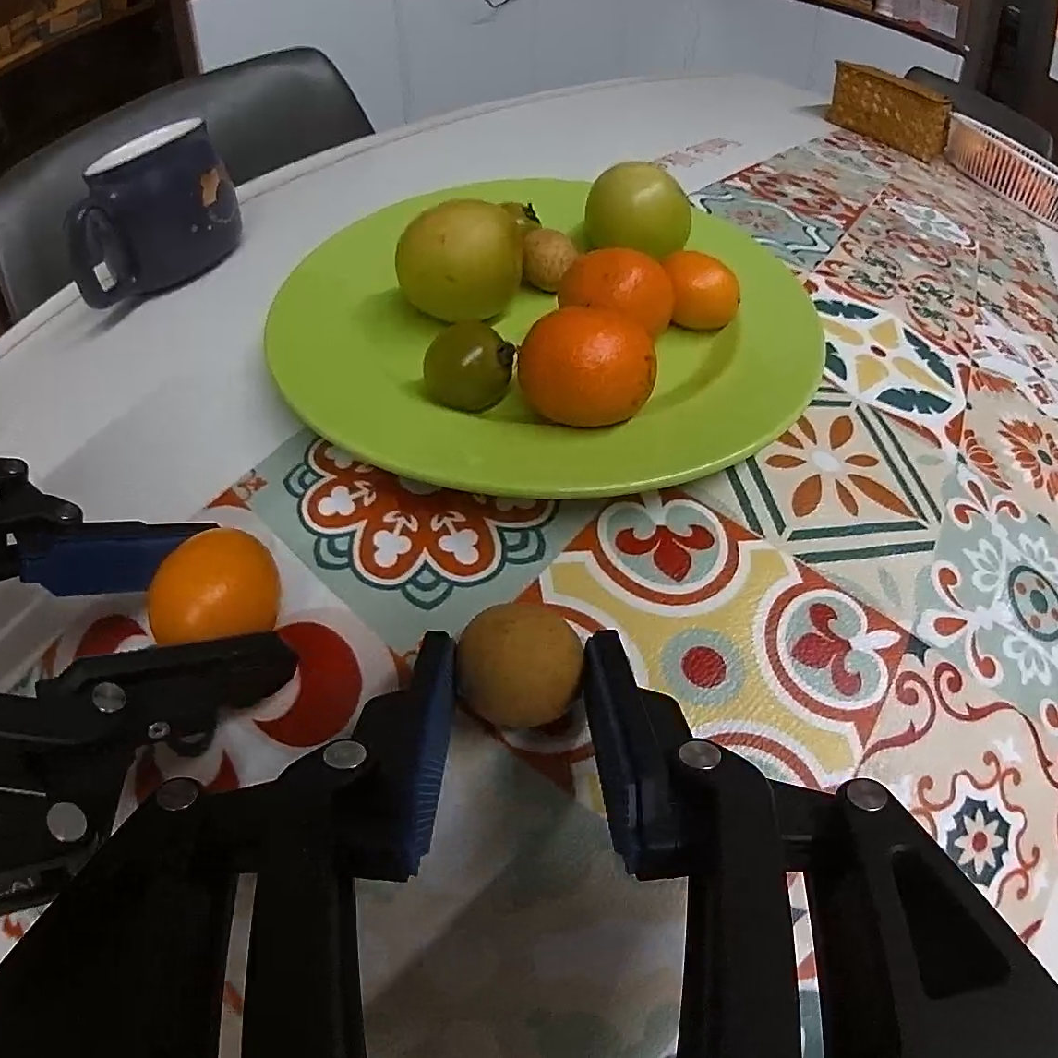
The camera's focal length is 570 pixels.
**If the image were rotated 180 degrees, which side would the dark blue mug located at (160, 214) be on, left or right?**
right

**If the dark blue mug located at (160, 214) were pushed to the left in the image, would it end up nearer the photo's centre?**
no

